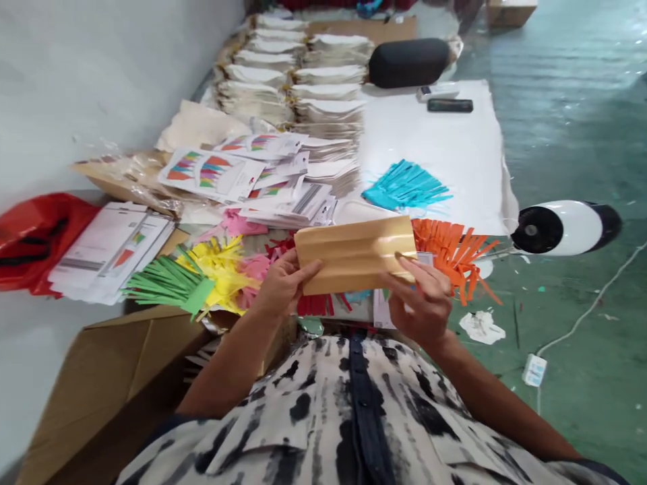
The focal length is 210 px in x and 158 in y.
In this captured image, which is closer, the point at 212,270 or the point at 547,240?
the point at 212,270

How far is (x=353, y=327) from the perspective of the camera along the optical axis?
56.4 cm

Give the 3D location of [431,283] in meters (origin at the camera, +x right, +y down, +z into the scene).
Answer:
(0.137, 0.070, 0.269)

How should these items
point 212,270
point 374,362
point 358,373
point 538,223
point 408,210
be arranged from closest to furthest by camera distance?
point 358,373 → point 374,362 → point 212,270 → point 408,210 → point 538,223

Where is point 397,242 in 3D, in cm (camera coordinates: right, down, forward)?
(10.5, -0.1, 30.1)

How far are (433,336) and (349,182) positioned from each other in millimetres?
577

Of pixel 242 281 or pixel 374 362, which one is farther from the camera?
pixel 242 281

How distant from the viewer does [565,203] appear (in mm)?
773

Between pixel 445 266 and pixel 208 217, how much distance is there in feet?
2.448

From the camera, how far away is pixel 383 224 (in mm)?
308

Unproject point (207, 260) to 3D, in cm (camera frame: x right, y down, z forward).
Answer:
(-34.3, 6.7, 62.1)

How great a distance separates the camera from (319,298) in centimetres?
58.1

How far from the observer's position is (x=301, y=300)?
1.913 ft

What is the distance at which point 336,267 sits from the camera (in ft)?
1.039

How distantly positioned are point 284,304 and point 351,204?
17.71 inches

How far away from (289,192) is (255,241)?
24.6 centimetres

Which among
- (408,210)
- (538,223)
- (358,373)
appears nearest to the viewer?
(358,373)

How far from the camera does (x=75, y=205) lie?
2.085 ft

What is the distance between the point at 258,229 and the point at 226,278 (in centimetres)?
20.7

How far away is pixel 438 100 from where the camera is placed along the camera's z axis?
80.9 centimetres

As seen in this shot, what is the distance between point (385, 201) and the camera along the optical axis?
0.654 m

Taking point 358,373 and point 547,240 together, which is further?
point 547,240

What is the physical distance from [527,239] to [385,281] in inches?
33.25
